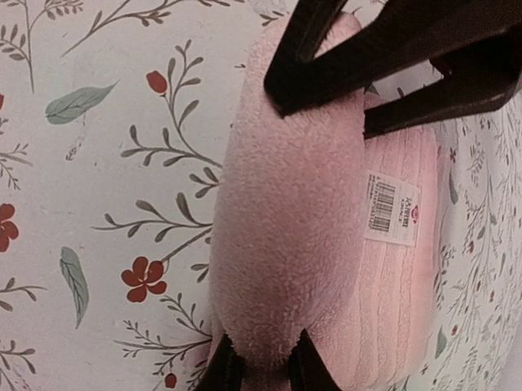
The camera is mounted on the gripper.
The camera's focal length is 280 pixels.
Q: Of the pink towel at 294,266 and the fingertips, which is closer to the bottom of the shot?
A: The fingertips
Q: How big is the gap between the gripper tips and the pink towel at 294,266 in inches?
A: Approximately 1.6 in
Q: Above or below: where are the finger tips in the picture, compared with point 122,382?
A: Above
